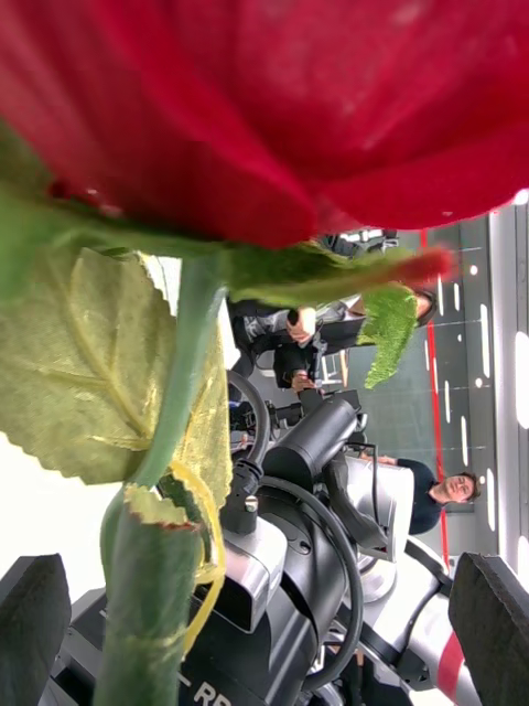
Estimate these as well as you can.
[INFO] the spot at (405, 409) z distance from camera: 4.48 metres
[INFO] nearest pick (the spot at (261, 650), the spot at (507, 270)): the spot at (261, 650)
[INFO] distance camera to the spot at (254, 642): 0.19 metres
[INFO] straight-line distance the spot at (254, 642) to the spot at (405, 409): 4.56 metres
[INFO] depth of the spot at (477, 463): 4.51 metres
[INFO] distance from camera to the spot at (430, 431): 4.50 metres
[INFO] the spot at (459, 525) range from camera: 4.40 metres
